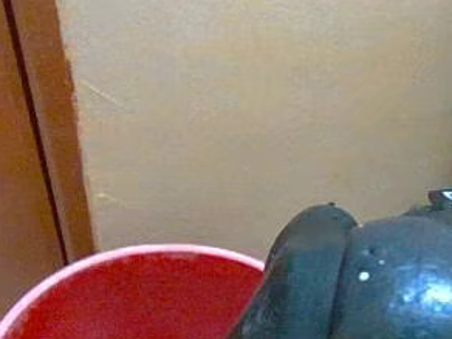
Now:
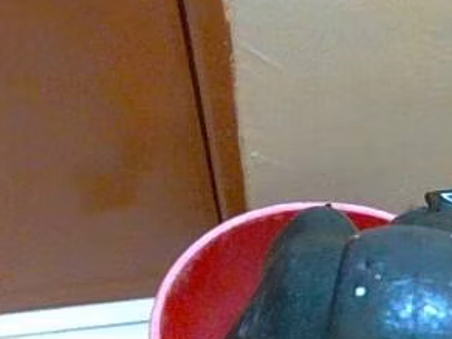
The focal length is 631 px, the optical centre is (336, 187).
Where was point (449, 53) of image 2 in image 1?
[297, 97]
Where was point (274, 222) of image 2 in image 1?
[123, 265]
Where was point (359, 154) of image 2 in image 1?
[211, 194]
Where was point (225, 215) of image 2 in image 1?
[70, 259]
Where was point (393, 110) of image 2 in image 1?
[244, 152]
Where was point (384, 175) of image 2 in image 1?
[237, 215]
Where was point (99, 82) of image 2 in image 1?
out of view
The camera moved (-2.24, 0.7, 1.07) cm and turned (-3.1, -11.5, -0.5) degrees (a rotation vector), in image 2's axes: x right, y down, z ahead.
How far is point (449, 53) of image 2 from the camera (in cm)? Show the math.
In image 1: (297, 97)
Lens distortion: small
Corrected for the turn = (297, 97) rotated by (3.1, 11.5, 0.5) degrees = (425, 61)
Shift in x = 425 − 449 = -24 px
Pixels from centre = 425 − 336 = 89 px
Depth = (focal length × move right − pixels from centre × move ahead) ÷ shift = (631 × (-2.24) − 89 × 1.07) ÷ (-24) = (-1413.44 − 95.23) ÷ (-24) = -1508.67 ÷ (-24) = 62.9 cm
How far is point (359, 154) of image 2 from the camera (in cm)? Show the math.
In image 1: (211, 194)
Lens distortion: small
Corrected for the turn = (211, 194) rotated by (3.1, 11.5, 0.5) degrees = (339, 159)
Shift in x = 339 − 359 = -20 px
Pixels from centre = 339 − 336 = 3 px
Depth = (focal length × move right − pixels from centre × move ahead) ÷ shift = (631 × (-2.24) − 3 × 1.07) ÷ (-20) = (-1413.44 − 3.21) ÷ (-20) = -1416.65 ÷ (-20) = 70.8 cm
